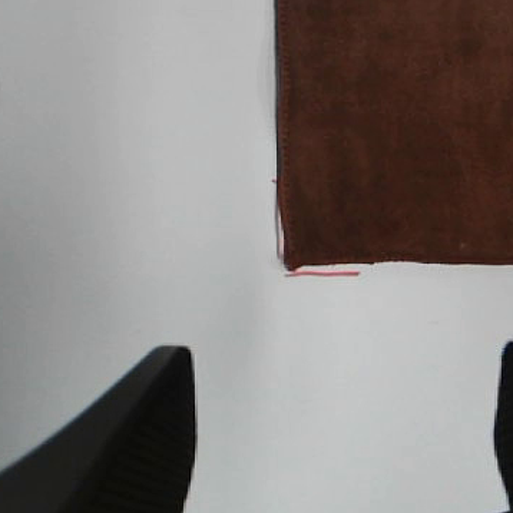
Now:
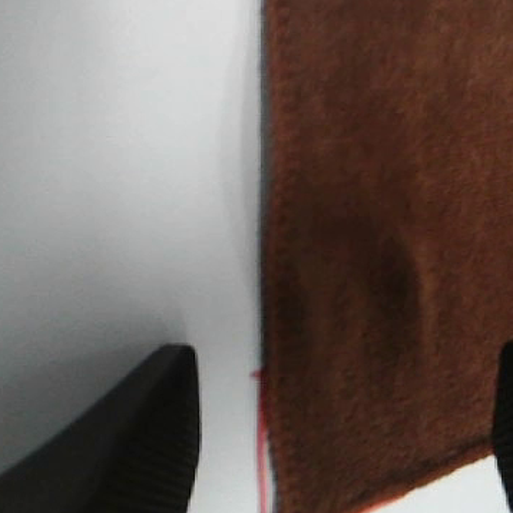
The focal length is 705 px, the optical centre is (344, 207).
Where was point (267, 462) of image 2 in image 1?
[280, 222]
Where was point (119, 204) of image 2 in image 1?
[216, 89]
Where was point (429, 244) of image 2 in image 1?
[364, 141]
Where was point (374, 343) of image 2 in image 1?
[334, 182]
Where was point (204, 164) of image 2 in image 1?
[251, 80]
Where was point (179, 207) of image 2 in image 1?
[240, 96]
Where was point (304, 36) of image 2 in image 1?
[296, 35]
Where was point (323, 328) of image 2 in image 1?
[306, 166]
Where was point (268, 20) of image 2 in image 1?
[280, 28]
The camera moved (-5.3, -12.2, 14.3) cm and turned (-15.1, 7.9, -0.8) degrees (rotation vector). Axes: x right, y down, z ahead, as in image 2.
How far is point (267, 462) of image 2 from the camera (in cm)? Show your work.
In image 1: (280, 222)
Lens distortion: small
With the camera's turn undone = (280, 222) rotated by (15.1, -7.9, 0.8) degrees = (177, 29)
Shift in y = 29 - 462 = -433 px
Pixels from centre = 29 - 207 = -178 px
Depth = (focal length × move down - pixels from centre × move ahead) / shift = (705 × (-12.2) - (-178) × 14.3) / (-433) = (-8601 - (-2545.4)) / (-433) = -6055.6 / (-433) = 14.0 cm
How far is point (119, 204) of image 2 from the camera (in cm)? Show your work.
In image 1: (216, 89)
Lens distortion: small
With the camera's turn undone = (216, 89) rotated by (15.1, -7.9, 0.8) degrees = (99, -128)
Shift in y = -128 - 204 = -332 px
Pixels from centre = -128 - 207 = -335 px
Depth = (focal length × move down - pixels from centre × move ahead) / shift = (705 × (-12.2) - (-335) × 14.3) / (-332) = (-8601 - (-4790.5)) / (-332) = -3810.5 / (-332) = 11.5 cm
